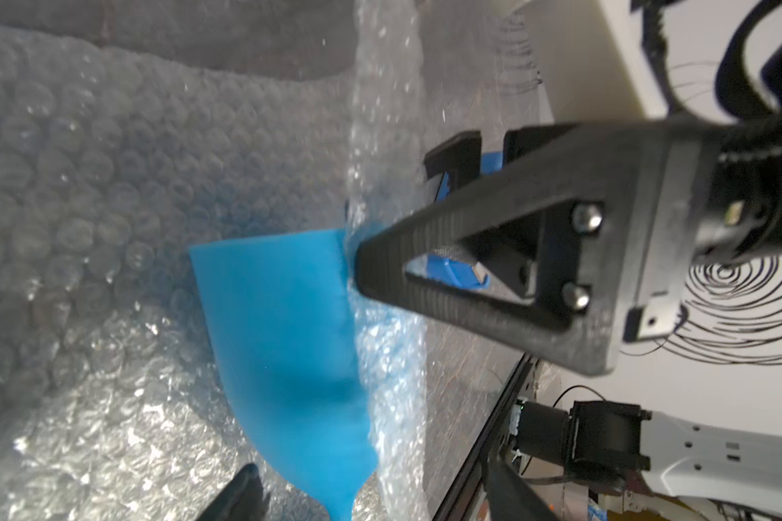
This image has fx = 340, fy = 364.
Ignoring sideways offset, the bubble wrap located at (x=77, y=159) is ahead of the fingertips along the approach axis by 0.05 meters.
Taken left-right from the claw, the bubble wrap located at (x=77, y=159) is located 0.10 meters left.
